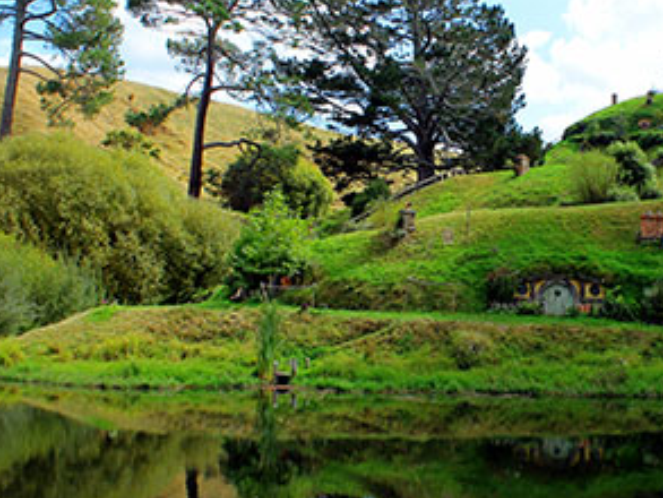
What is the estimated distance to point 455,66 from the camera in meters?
53.6

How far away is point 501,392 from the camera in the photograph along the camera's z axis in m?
22.6

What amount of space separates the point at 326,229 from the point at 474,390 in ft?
84.2

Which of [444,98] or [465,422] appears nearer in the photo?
[465,422]

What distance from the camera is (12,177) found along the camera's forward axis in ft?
121

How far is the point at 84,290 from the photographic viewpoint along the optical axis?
34383 millimetres

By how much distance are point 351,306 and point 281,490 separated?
18558mm

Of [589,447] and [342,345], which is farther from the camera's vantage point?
[342,345]

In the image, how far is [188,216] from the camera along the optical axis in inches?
1584

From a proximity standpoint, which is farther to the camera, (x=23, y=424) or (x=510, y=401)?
(x=510, y=401)

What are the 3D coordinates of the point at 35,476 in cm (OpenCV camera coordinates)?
(-397, 309, 1330)

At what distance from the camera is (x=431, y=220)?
36.6 m

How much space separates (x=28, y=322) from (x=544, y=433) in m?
20.8

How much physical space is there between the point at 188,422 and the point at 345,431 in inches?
126

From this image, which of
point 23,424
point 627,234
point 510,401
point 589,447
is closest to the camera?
point 589,447

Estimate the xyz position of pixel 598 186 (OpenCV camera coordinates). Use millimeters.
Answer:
(11961, -2774, 39039)

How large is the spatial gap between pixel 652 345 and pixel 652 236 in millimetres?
8030

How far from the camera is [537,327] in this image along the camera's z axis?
2572cm

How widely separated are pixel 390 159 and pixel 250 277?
25892mm

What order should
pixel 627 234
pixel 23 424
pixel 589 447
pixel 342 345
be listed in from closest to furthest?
pixel 589 447, pixel 23 424, pixel 342 345, pixel 627 234

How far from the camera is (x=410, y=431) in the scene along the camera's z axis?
17.0m

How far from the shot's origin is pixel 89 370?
25.8 metres

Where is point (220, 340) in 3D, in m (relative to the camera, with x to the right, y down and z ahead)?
(-3.15, 2.67, 27.49)
